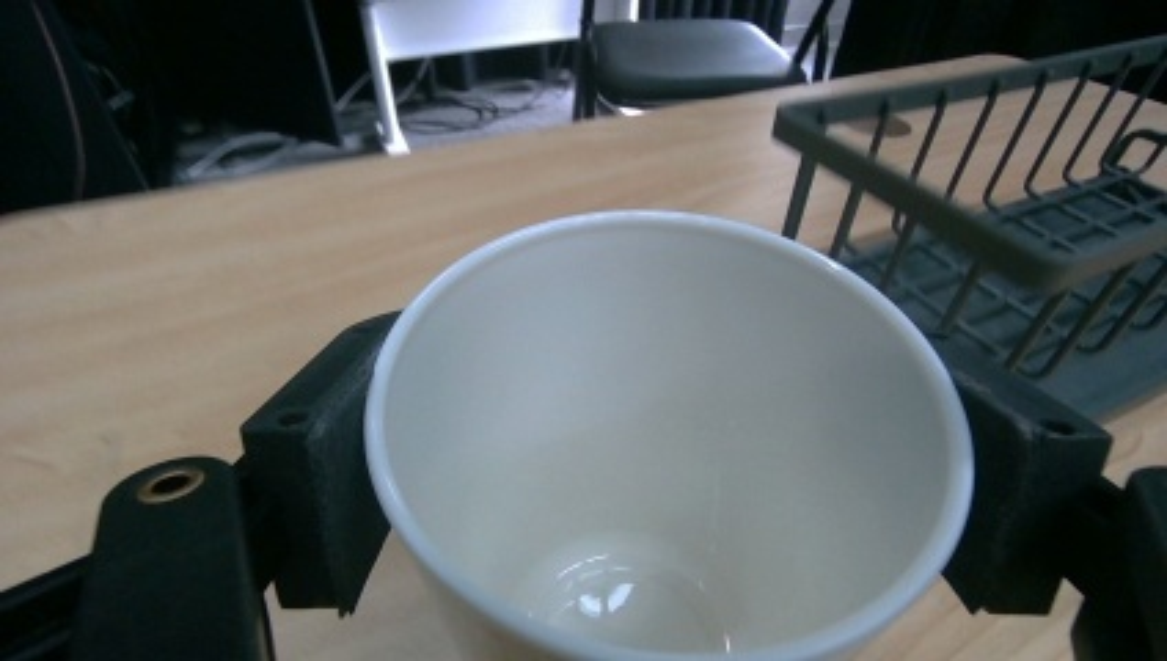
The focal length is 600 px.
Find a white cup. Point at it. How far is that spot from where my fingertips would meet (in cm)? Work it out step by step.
Where the fingertips would meet: pixel (634, 370), depth ≈ 11.4 cm
White cup: pixel (670, 450), depth ≈ 11.3 cm
Forward = object depth − fingertip depth = 11.3 − 11.4 = -0.1 cm
Right of the fingertips ≈ 0.7 cm
Down from the fingertips ≈ 1.5 cm
Straight-line distance = √(forward² + right² + down²) = √((-0.1)² + 0.7² + 1.5²) = 1.7 cm
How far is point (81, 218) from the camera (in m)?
0.314
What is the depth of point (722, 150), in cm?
39.8
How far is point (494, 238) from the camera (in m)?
0.312
